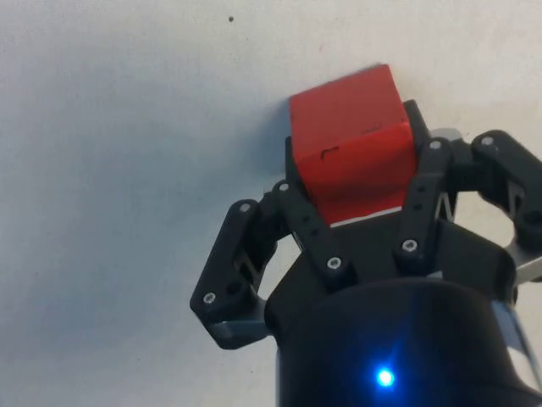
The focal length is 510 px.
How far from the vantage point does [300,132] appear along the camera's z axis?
0.761 feet

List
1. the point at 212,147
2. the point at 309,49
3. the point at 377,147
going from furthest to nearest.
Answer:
the point at 212,147 → the point at 309,49 → the point at 377,147

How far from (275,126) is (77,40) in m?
0.100

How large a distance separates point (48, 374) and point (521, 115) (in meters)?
0.368

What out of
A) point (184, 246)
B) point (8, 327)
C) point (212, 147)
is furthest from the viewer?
point (8, 327)

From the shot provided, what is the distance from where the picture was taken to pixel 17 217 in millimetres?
292

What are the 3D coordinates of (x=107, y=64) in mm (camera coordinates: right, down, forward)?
(-76, -68, 238)

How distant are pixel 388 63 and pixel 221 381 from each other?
0.942 feet

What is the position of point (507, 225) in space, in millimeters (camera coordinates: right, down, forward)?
(149, 8, 330)

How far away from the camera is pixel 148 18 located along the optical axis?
226mm

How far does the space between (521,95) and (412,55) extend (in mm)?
66

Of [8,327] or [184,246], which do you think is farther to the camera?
[8,327]

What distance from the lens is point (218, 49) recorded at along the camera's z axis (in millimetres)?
238

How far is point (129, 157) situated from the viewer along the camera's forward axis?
0.272 metres

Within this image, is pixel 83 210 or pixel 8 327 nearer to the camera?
pixel 83 210

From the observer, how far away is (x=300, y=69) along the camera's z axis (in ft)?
0.811

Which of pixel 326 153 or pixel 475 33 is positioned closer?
pixel 326 153

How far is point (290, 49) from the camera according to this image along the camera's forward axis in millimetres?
240

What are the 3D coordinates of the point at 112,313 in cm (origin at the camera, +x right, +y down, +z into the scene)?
(-11.0, 6.9, 35.4)

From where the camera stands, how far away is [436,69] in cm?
25.4

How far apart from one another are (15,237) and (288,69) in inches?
7.32

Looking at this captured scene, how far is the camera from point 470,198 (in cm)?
31.2
